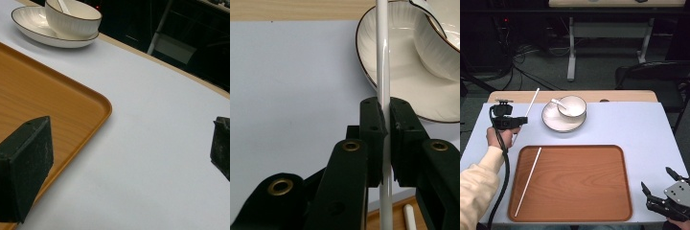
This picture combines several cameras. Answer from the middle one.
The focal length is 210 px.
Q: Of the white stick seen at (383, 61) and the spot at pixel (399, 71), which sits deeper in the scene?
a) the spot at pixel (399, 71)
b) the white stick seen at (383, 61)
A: a
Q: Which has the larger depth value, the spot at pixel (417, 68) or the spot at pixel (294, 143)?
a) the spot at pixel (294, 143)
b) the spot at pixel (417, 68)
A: b
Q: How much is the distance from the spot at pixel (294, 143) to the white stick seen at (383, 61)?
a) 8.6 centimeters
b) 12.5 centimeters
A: b
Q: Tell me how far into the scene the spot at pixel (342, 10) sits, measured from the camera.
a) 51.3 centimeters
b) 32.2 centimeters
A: b
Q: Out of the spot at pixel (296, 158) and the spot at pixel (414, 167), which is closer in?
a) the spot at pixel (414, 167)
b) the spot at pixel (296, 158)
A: a
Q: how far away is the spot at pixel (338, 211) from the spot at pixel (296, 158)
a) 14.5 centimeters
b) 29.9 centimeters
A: a
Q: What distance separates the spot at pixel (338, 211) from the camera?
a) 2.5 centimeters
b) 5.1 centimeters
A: b
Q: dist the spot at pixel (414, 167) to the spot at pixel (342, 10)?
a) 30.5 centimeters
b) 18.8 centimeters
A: a
